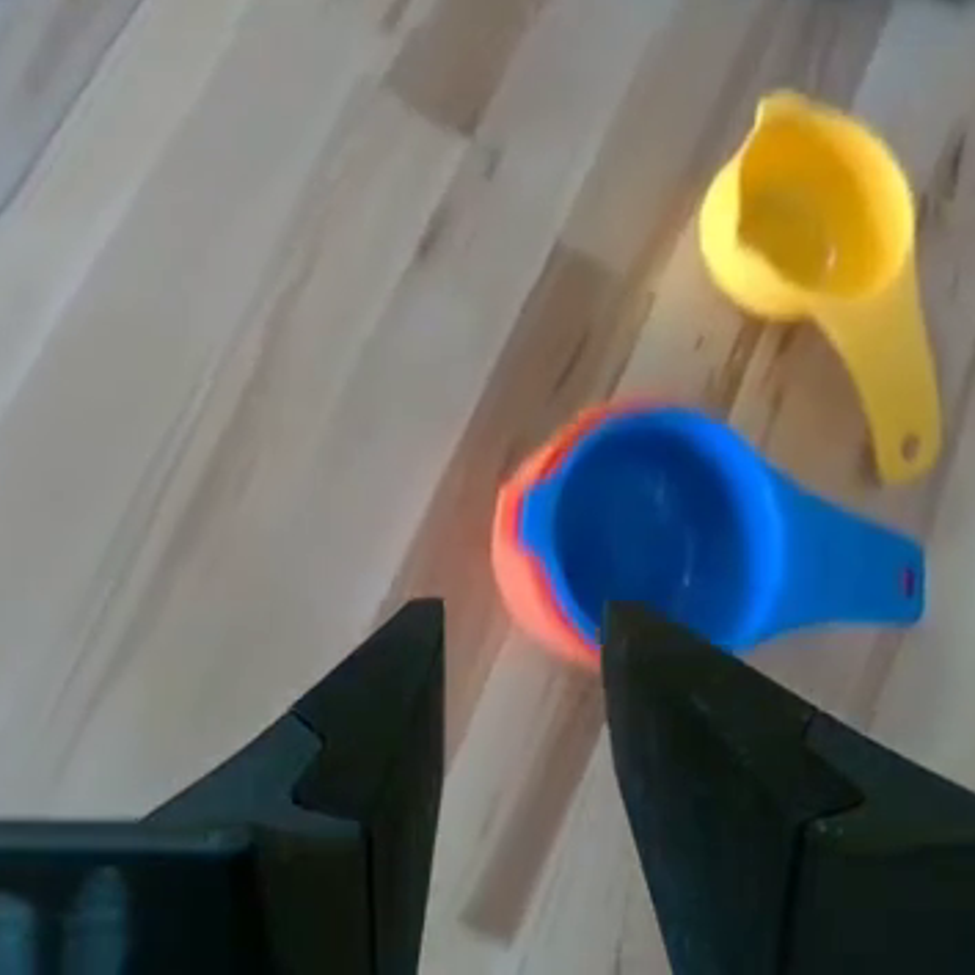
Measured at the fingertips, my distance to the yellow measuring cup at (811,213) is 29.8 cm.
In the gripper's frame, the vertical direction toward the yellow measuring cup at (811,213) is up.
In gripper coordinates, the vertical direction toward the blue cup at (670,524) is down.
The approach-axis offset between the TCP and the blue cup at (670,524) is 18.1 cm.
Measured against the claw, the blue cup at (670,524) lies right.
